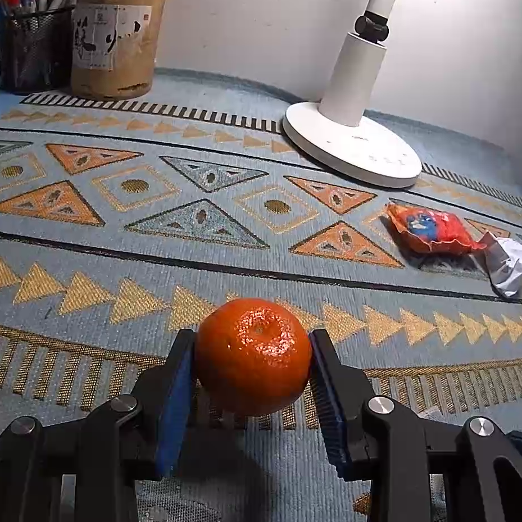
1. Which would a tape measure from the camera show a smaller reading for, the red snack packet seen at 427,231 or the orange seen at 252,350?
the orange
2. If the left and right halves of the photo were swapped, would the red snack packet seen at 427,231 end up in the left half?
yes
3. To set a sponge in the same half of the image as the red snack packet seen at 427,231, should the robot put it in the right or left half?
right
4. Considering only the red snack packet seen at 427,231 and the orange seen at 252,350, is the orange seen at 252,350 in the background or the foreground?
the foreground
